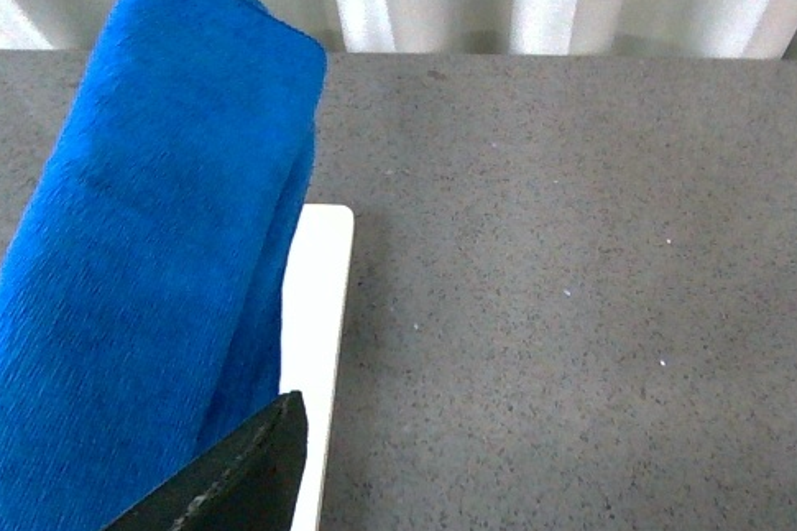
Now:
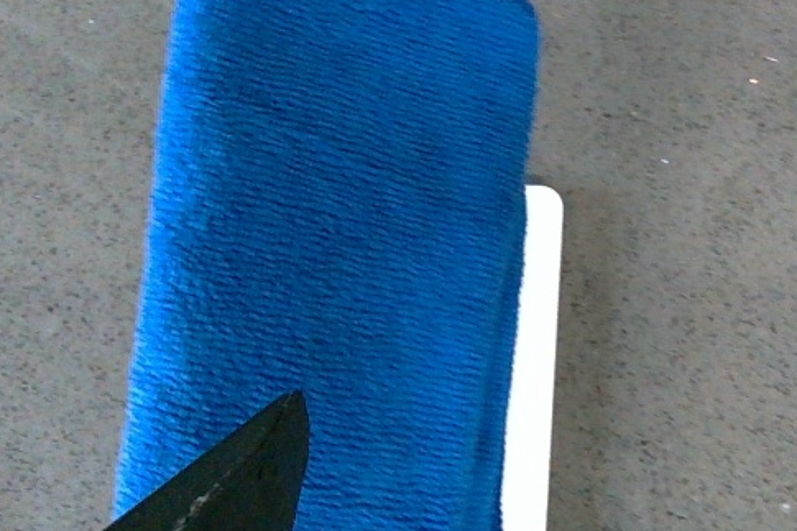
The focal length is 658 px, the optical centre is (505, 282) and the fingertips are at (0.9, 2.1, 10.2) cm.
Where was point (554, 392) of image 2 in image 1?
[341, 339]
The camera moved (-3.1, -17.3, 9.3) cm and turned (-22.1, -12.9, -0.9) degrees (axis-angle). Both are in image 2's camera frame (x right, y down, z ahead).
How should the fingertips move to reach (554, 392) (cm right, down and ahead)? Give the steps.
Match in image 1: (341, 339)
Lens distortion: small
Corrected for the turn = (341, 339) rotated by (22.1, 12.9, 0.9) degrees = (492, 79)
Parallax in y = 79 - 392 = -313 px
Pixels from centre = 79 - 282 = -203 px
Depth = (focal length * move down - pixels from centre * move ahead) / parallax = (658 * (-17.3) - (-203) * 9.3) / (-313) = (-11383.4 - (-1887.9)) / (-313) = -9495.5 / (-313) = 30.3 cm
Right of the camera = (x - centre x) * depth / focal length = (554 - 505) * 30.3 / 658 = 2.3 cm
Down from the camera = (y - centre y) * depth / focal length = (392 - 282) * 30.3 / 658 = 5.1 cm
Offset = (right, down, depth) - fingertips = (2.3, 5.1, 30.3) - (0.9, 2.1, 10.2) = (1.4, 3.0, 20.1) cm
Between the fingers? no
